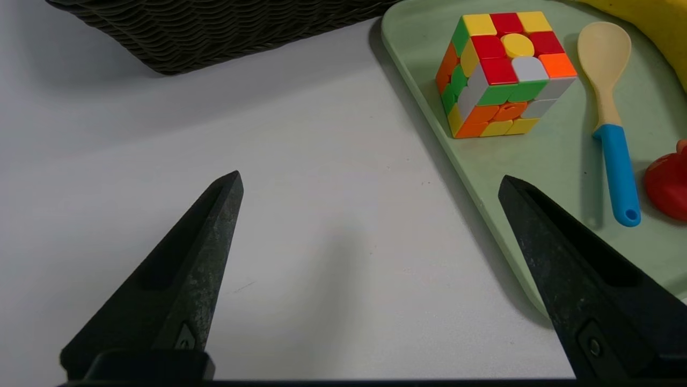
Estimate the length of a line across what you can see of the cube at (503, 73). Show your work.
Physical span ≈ 8.6 cm
Edge pixels: (436, 78), (574, 68)
Span in the image = √((574 - 436)² + (78 - 68)²) = 138 px
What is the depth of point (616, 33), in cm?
27.3
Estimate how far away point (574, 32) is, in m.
0.290
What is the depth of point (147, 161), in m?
0.225
